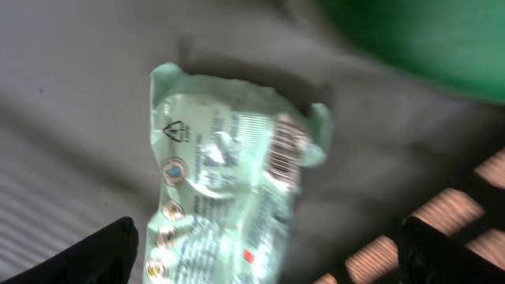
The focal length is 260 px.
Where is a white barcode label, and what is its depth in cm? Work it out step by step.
Location: (289, 136)
Edge pixels: (280, 184), (292, 120)
Apparent span = sqrt((292 - 280)^2 + (184 - 120)^2) = 65 px
Actual span: about 2.7 cm
Distance = focal length * actual span / apparent span = 260 * 2.7 / 65 = 10.8 cm
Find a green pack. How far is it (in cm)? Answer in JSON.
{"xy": [235, 140], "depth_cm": 10.1}
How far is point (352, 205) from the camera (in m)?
0.136
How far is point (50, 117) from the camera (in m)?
0.129
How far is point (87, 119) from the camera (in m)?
0.128
